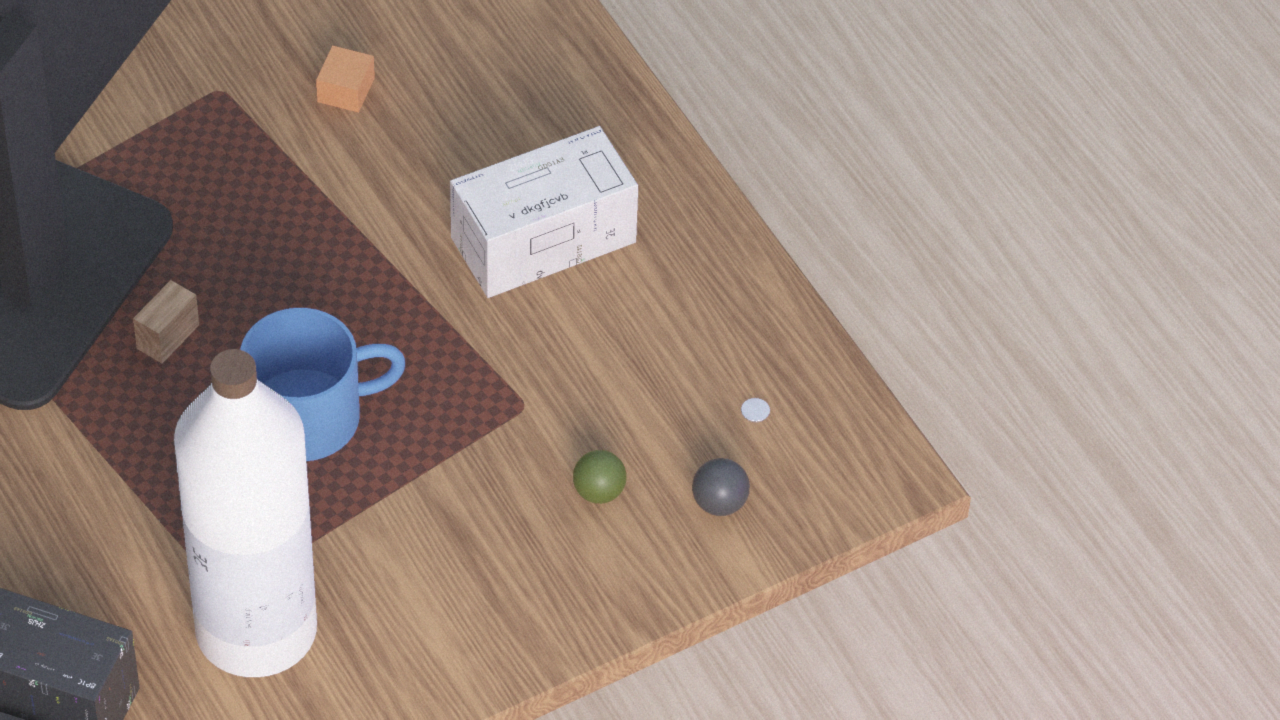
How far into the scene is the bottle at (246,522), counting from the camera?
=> 280 cm
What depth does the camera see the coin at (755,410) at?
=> 311 cm
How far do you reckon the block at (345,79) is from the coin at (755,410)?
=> 44 cm
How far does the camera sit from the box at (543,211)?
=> 313 cm
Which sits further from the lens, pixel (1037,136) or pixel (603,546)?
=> pixel (1037,136)
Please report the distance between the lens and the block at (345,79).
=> 327 cm
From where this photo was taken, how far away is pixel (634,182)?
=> 315 cm
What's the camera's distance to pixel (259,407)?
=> 276 cm
